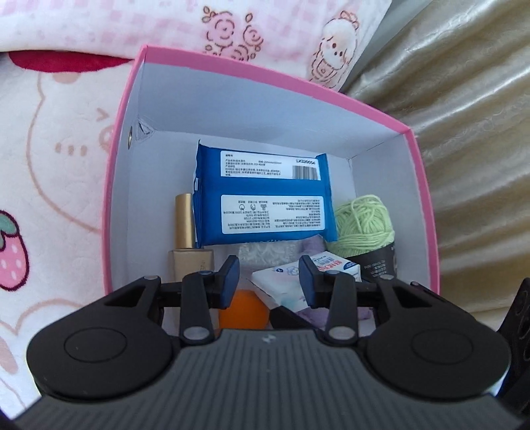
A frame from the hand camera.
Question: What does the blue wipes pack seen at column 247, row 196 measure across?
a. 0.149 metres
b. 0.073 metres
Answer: b. 0.073 metres

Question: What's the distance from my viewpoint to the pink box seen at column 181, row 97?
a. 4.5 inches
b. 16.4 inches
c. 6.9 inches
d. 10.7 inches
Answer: c. 6.9 inches

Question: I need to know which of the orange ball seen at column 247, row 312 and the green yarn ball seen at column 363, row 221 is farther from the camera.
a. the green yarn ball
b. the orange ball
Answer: a. the green yarn ball

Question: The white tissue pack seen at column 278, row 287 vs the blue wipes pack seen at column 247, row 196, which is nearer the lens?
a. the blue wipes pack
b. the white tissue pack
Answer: b. the white tissue pack

